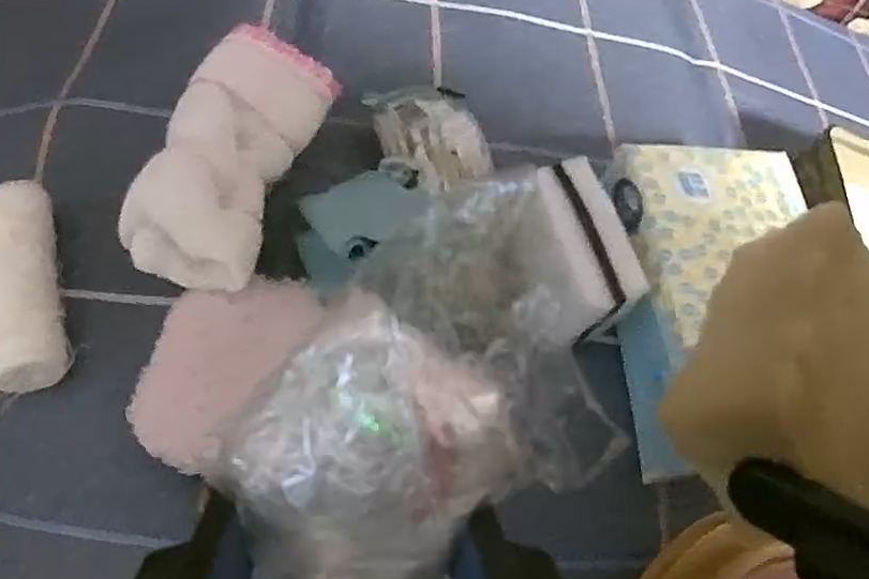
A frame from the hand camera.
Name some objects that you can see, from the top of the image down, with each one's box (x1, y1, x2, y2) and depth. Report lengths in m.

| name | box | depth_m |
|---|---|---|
| white rolled towel | [119, 25, 339, 292] | 0.211 |
| cardboard box | [608, 144, 807, 483] | 0.224 |
| white sponge | [525, 157, 648, 341] | 0.215 |
| pink fluffy cloth | [128, 277, 324, 475] | 0.215 |

